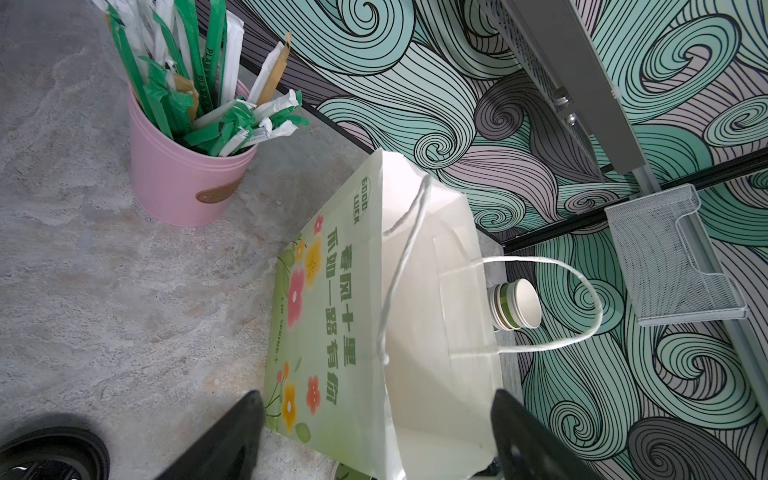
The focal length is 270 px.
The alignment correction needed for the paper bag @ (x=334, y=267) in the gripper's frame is 35 millimetres left and 31 millimetres down.
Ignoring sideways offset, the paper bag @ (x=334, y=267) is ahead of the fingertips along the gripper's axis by 139 millimetres.
